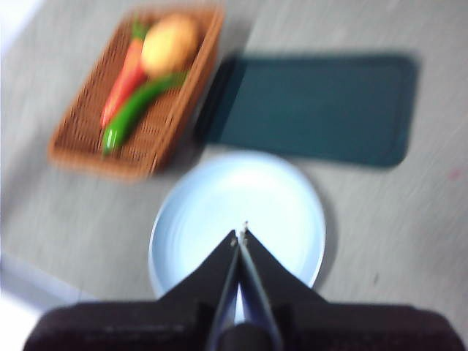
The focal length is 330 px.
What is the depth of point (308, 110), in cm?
41.4
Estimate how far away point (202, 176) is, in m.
0.424
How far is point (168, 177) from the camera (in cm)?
44.5
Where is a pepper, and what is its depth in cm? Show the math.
Pixel: (122, 123)
Edge pixels: (101, 145), (172, 73)
Size in the image = sqrt((172 - 101)^2 + (145 - 73)^2) = 101 px
Real size: about 14.8 cm
Distance from the camera = focal length * real size / size in the image = 330 * 14.8 / 101 = 48.4 cm
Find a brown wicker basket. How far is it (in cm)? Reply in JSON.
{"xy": [75, 142], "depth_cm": 49.1}
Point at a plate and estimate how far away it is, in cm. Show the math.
Pixel: (252, 186)
Edge pixels: (154, 227), (323, 215)
Size in the image = sqrt((323 - 154)^2 + (227 - 215)^2) = 169 px
Real size: about 20.0 cm
Distance from the camera = focal length * real size / size in the image = 330 * 20.0 / 169 = 39.1 cm
